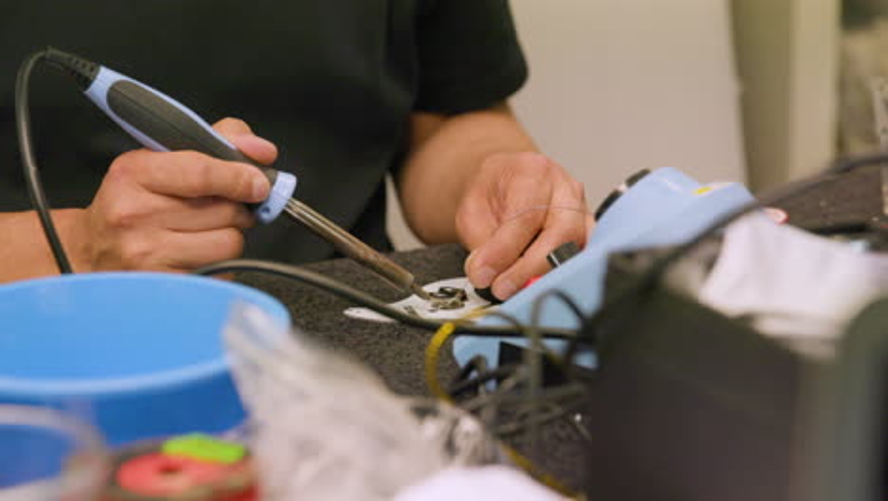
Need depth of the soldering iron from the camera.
68.3cm
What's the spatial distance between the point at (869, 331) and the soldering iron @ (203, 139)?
36.9cm
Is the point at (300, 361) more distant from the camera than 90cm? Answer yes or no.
no
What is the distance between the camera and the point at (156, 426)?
48.2cm
